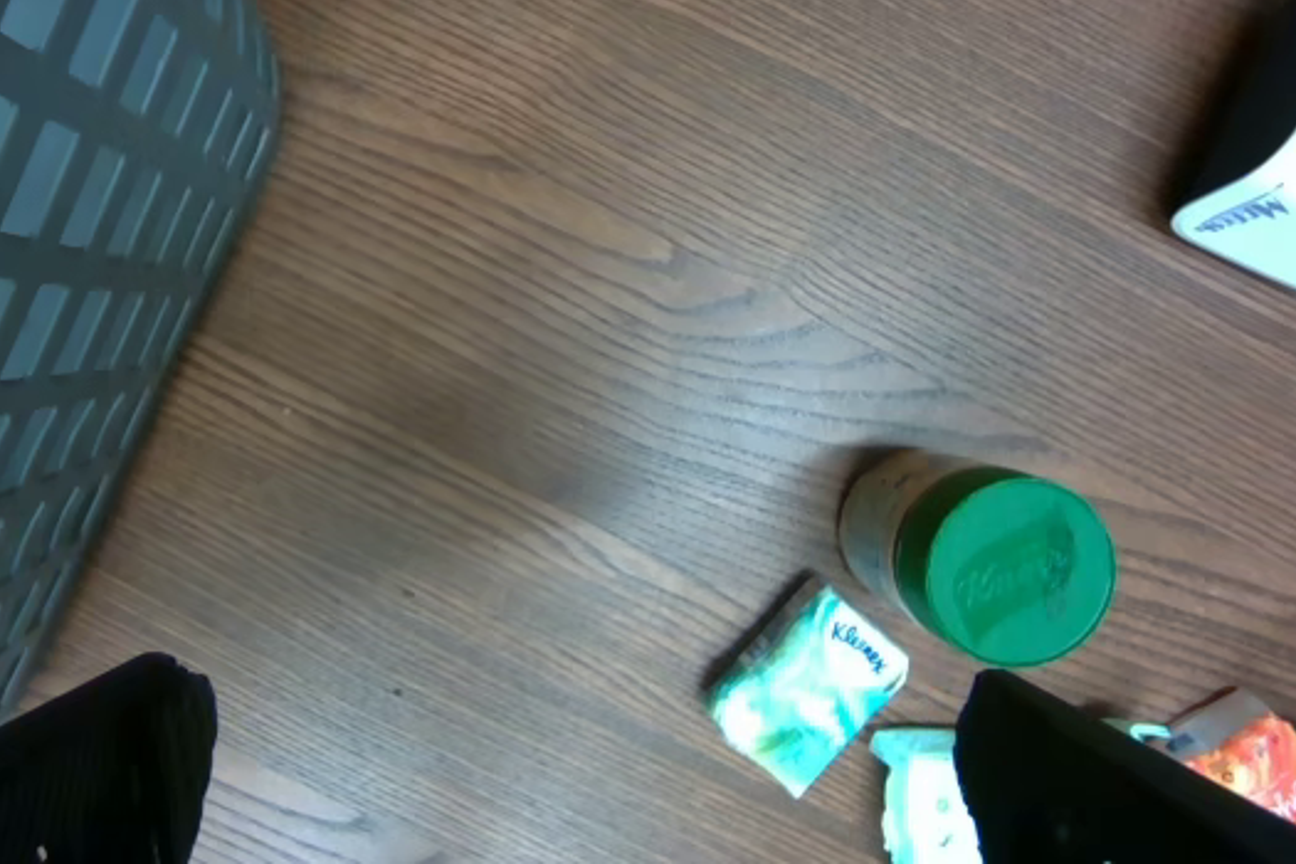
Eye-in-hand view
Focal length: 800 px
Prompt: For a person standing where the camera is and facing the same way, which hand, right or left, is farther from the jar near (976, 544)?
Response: Left.

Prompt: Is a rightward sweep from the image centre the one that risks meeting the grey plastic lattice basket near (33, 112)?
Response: No.

